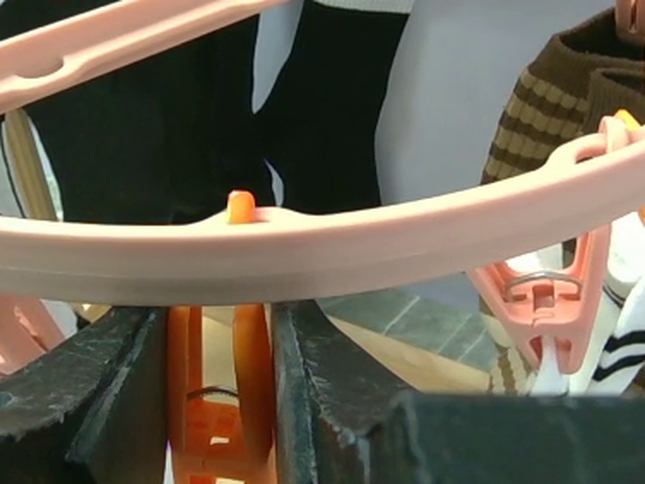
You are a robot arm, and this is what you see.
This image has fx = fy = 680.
Is the separation between pixel <59, 137> and the camera under 0.6 m?
yes

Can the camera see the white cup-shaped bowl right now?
no

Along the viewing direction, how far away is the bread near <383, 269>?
not in the image

depth check: the orange clip near <218, 469> beyond pixel <14, 230>?
yes

Report the depth value at pixel <41, 274>.
0.109 m

